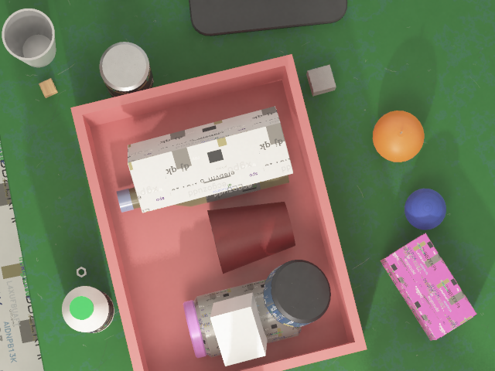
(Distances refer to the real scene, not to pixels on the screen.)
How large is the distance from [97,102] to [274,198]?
288mm

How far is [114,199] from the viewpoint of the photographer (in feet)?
7.337

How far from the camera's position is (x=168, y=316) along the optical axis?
7.287ft

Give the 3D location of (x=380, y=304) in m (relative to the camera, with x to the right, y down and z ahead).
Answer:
(0.182, 0.164, 2.229)

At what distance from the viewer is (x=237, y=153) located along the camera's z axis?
209.5cm

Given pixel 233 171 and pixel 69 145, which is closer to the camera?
pixel 233 171

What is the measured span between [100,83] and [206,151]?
0.245 metres

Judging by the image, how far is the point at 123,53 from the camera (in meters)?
2.137

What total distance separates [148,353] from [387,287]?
13.40 inches

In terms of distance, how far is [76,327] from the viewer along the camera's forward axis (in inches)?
82.45

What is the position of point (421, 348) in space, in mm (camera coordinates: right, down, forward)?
(238, 224, 2223)

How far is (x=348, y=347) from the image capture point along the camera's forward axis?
82.79 inches

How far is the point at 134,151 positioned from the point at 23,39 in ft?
0.846

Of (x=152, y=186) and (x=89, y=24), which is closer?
(x=152, y=186)

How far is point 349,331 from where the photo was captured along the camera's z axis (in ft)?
7.080

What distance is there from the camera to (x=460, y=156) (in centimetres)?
225.1

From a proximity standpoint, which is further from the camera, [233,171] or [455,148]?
[455,148]

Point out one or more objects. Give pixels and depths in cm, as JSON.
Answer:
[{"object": "bottle", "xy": [87, 309], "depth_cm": 205.3}, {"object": "box", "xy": [209, 159], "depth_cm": 209.5}]
